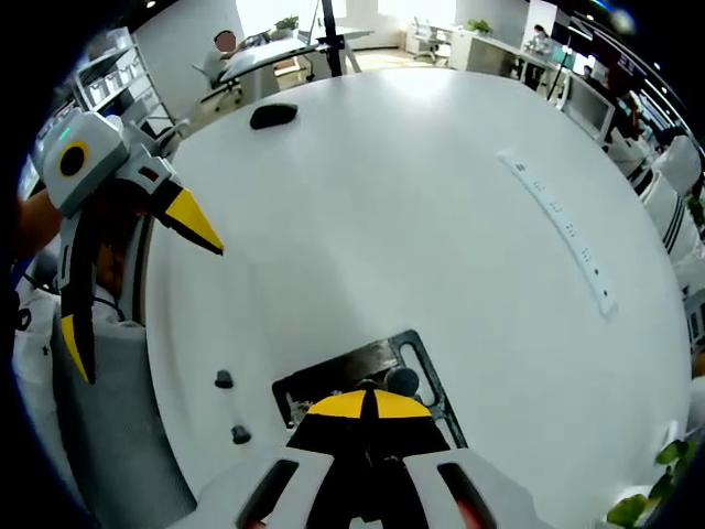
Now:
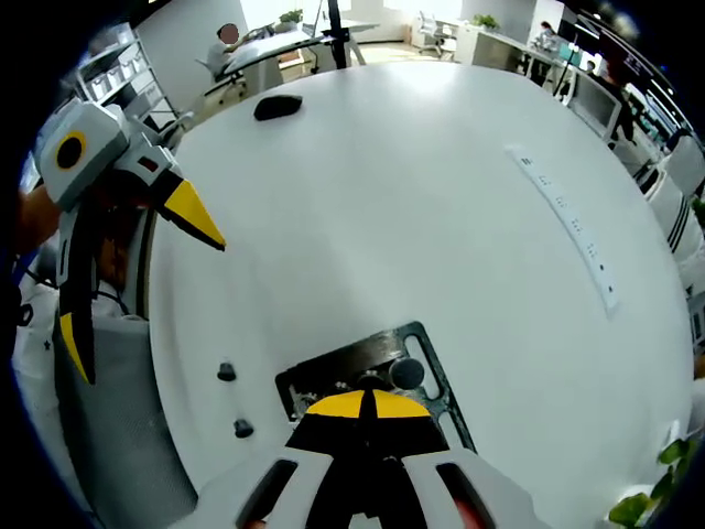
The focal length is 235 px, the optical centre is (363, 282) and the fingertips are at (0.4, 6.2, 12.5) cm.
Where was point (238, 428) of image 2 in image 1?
[235, 435]
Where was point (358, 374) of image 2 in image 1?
[354, 382]
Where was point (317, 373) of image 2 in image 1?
[313, 381]
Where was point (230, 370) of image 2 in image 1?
[228, 378]
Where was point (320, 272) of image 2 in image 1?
[316, 280]
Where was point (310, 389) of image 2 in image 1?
[306, 397]
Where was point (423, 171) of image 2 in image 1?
[418, 179]
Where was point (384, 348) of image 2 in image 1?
[379, 357]
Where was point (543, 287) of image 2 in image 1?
[537, 292]
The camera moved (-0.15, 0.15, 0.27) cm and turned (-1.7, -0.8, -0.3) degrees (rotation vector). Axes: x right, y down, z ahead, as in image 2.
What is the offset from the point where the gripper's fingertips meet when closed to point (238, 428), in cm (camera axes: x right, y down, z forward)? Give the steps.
Same point in image 1: (235, 435)
Lens distortion: too large to triangulate
Depth by eye ≈ 16.0 cm
Right of the camera ≈ -11.4 cm
Down from the camera ≈ 13.3 cm
From the fingertips = (right, down, depth) - fingertips = (-11.4, 13.3, 16.0) - (0.4, 6.2, 12.5) = (-11.8, 7.1, 3.5) cm
Would the fingertips close on that exact spot? no
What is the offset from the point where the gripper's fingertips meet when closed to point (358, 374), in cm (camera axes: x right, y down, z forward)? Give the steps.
Same point in image 1: (354, 382)
Lens distortion: small
Corrected for the turn = (354, 382) rotated by (1.7, 0.8, 0.3) degrees = (357, 374)
Disparity in x = 357 - 358 = -1 px, too small to triangulate
Depth by eye ≈ 14.5 cm
Right of the camera ≈ -0.3 cm
Down from the camera ≈ 6.0 cm
From the fingertips = (right, down, depth) - fingertips = (-0.3, 6.0, 14.5) - (0.4, 6.2, 12.5) = (-0.7, -0.2, 2.0) cm
Would the fingertips close on that exact spot? no
